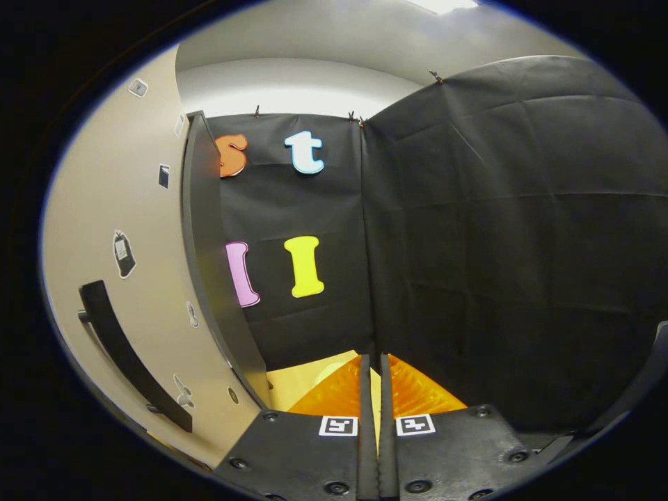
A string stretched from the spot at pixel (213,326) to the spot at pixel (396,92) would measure 192 cm.
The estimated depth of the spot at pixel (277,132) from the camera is 92 cm.
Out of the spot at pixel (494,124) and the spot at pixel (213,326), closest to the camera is the spot at pixel (213,326).
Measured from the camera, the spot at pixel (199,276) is 33 cm away.
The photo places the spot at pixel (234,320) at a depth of 49 cm.
